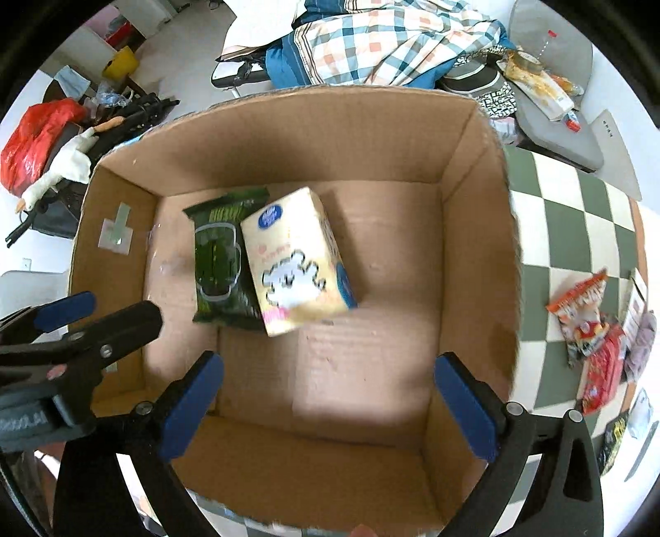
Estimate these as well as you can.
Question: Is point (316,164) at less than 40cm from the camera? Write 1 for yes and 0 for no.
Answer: 1

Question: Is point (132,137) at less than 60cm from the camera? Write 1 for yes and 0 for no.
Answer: 0

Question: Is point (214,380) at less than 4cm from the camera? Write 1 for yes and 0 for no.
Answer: 0

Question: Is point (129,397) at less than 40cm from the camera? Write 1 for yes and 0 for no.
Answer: 1

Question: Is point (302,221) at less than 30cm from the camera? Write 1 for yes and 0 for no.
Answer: 1

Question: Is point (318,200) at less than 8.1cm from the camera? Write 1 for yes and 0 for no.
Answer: 0

